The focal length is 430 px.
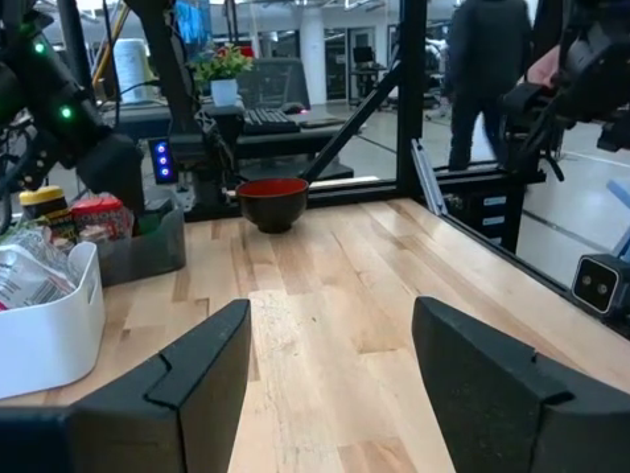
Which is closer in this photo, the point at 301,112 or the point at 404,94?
the point at 404,94

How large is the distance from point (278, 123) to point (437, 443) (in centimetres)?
108.1

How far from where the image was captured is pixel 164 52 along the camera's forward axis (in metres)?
0.605

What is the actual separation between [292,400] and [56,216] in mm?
393

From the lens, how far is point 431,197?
737 millimetres

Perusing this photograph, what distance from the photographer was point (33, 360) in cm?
33.1

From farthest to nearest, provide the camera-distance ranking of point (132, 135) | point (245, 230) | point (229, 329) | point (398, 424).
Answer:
point (132, 135) > point (245, 230) > point (398, 424) > point (229, 329)

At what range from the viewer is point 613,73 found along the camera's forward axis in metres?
0.344

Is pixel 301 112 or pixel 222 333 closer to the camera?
pixel 222 333

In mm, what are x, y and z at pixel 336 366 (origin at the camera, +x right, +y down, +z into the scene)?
(17, 110, 364)

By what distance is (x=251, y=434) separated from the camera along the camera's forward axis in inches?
11.79

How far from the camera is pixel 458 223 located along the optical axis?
2.203 feet

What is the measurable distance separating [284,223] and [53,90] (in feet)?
1.163

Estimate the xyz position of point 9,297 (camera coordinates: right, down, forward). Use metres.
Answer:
(-0.234, 0.047, 0.314)

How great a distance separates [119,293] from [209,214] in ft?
0.897

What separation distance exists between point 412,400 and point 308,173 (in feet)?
1.665

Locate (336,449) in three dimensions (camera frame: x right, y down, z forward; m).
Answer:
(0.014, 0.143, 0.285)

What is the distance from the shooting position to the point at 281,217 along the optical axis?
647 mm

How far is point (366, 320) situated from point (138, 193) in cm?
28.7

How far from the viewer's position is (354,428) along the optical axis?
30.2 centimetres

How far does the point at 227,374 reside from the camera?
80 mm

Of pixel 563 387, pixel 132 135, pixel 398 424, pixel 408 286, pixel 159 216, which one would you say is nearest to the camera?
pixel 563 387

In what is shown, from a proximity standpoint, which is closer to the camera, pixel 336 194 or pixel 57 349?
pixel 57 349
